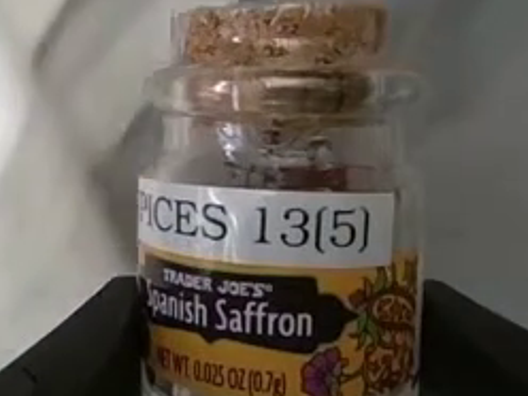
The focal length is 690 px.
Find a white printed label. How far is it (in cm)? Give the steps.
Pixel: (279, 228)
Endpoints: (139, 218), (392, 234)
Size in the image = √((392 − 139)² + (234 − 218)²) = 254 px
Actual size ≈ 3.4 cm
Distance from the camera = focal length × actual size ÷ size in the image = 690 × 3.4 ÷ 254 = 9.2 cm
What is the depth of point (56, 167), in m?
0.144
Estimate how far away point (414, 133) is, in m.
0.157
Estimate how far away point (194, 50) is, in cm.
9.7
